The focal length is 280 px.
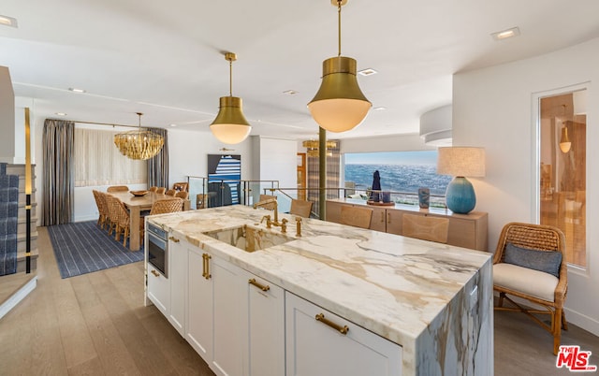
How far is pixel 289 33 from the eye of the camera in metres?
2.38

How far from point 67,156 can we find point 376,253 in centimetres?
794

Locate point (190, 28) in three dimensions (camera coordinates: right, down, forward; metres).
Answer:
(-0.91, -1.33, 2.32)

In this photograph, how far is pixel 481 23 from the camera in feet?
7.27

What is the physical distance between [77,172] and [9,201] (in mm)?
4394

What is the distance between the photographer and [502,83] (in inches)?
121

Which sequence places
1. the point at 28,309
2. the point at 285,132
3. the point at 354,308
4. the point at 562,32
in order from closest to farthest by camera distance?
the point at 354,308
the point at 562,32
the point at 28,309
the point at 285,132

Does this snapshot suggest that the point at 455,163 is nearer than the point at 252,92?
Yes

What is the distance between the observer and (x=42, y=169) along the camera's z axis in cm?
648

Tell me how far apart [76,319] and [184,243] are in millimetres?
1531

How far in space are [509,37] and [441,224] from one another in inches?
68.1

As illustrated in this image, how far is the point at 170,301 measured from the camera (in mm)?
2340

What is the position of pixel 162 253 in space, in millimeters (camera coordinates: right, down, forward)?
(-1209, 573, 2463)

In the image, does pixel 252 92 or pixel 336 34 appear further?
pixel 252 92

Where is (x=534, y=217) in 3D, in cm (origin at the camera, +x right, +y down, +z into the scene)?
(247, 31, 294)

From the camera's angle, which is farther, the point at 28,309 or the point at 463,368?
the point at 28,309

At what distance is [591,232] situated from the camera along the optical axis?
2.58 metres

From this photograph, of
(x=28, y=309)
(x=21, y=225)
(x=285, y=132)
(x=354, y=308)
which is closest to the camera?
(x=354, y=308)

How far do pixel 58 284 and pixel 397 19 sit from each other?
455 centimetres

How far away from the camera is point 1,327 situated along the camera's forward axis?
246 centimetres

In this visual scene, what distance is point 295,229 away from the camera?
2.34 meters

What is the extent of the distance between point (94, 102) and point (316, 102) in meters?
4.97

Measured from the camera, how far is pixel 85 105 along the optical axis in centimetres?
507
